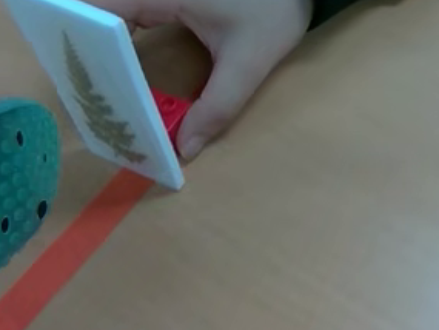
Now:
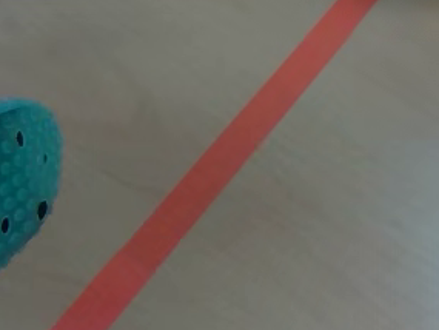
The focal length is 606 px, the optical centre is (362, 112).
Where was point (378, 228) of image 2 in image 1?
[254, 276]
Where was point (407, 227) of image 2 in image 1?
[283, 274]
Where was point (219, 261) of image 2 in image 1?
[93, 314]
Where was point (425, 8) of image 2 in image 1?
[320, 53]
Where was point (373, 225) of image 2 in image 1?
[250, 273]
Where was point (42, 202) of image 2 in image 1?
on the gripper
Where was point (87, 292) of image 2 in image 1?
out of view
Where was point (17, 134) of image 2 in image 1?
on the gripper
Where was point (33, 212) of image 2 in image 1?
on the gripper
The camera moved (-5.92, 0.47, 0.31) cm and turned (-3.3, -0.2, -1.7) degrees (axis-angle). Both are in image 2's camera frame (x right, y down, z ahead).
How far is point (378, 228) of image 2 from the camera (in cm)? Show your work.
Match in image 1: (254, 276)
Lens distortion: small
Corrected for the turn = (254, 276) rotated by (3.3, 0.2, 1.7) degrees = (253, 236)
Parallax in x = 253 − 378 = -125 px
Pixels from centre = 253 − 362 = -109 px
Depth = (focal length × move right − pixels from centre × move ahead) / parallax = (606 × (-5.92) − (-109) × 0.31) / (-125) = (-3587.52 − (-33.79)) / (-125) = -3553.73 / (-125) = 28.4 cm
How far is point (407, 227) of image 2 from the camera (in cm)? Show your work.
Match in image 1: (283, 274)
Lens distortion: small
Corrected for the turn = (283, 274) rotated by (3.3, 0.2, 1.7) degrees = (282, 235)
Parallax in x = 282 − 407 = -125 px
Pixels from centre = 282 − 362 = -80 px
Depth = (focal length × move right − pixels from centre × move ahead) / parallax = (606 × (-5.92) − (-80) × 0.31) / (-125) = (-3587.52 − (-24.8)) / (-125) = -3562.72 / (-125) = 28.5 cm
